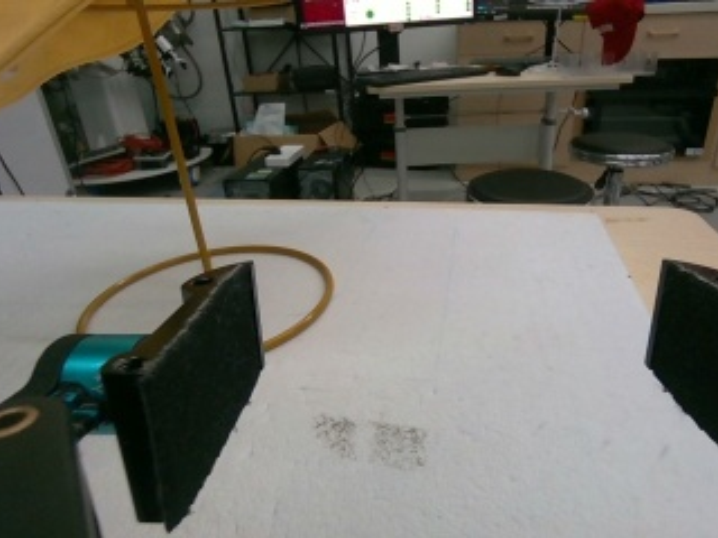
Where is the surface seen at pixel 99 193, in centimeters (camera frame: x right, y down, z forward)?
(-140.8, -41.2, 279.6)

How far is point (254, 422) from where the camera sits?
0.228 meters

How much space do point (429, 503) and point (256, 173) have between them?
1.643m

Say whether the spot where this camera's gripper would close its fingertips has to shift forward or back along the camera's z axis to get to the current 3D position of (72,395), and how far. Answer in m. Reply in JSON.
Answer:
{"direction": "back", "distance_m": 0.043}

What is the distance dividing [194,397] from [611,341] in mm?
244

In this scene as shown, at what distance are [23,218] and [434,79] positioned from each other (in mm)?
1223

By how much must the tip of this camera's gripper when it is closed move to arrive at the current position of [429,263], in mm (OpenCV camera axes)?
(33, -11, 247)

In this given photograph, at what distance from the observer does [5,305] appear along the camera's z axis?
13.85 inches

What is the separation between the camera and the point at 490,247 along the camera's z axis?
0.373 meters

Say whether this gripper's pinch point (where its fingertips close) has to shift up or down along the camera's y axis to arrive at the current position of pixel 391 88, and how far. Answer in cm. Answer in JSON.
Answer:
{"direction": "up", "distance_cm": 53.0}

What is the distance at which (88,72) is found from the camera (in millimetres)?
2688

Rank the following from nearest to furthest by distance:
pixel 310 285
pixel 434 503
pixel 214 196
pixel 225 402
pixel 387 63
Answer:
pixel 225 402 < pixel 434 503 < pixel 310 285 < pixel 387 63 < pixel 214 196

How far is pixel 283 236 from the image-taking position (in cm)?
42.7

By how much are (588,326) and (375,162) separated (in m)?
2.864

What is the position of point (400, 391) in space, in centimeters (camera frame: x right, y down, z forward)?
(2.1, 5.9, 23.6)

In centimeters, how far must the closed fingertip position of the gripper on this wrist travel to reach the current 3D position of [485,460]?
11.4

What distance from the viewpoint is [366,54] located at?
307.3cm

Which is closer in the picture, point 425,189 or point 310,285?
point 310,285

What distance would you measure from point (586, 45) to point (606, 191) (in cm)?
64.0

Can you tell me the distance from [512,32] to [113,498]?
8.395ft

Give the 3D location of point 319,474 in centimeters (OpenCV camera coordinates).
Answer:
(-1.5, 8.2, 19.7)

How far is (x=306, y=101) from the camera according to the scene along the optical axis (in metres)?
3.120

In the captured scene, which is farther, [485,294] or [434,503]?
[485,294]

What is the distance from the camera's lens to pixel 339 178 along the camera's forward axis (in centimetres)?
191.6

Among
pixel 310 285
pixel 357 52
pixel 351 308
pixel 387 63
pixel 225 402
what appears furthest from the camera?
pixel 357 52

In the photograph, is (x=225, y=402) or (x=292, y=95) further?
(x=292, y=95)

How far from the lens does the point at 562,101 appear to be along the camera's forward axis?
230.4cm
